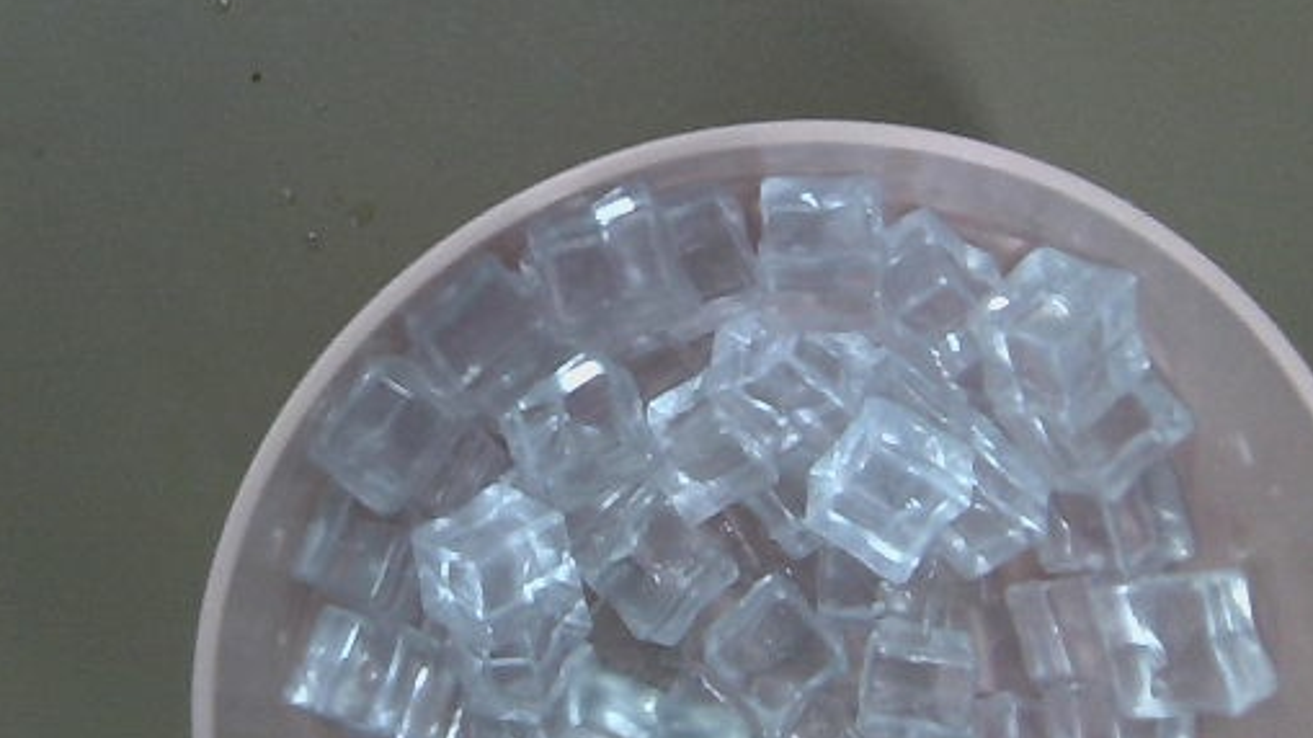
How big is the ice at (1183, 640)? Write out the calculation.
Physical span ≈ 2.5 cm
Edge pixels: (1171, 577), (1197, 711)
Span in the image = √((1197 − 1171)² + (711 − 577)²) = 136 px
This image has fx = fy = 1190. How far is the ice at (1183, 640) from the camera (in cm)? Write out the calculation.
Distance = focal length × physical span ÷ span in the image = 1190 × 2.5 ÷ 136 = 21.9 cm
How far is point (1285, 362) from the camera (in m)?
0.189
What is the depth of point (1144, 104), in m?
0.280
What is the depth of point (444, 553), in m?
0.228
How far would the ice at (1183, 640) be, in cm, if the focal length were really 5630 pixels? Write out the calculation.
Distance = focal length × physical span ÷ span in the image = 5630 × 2.5 ÷ 136 = 103.5 cm
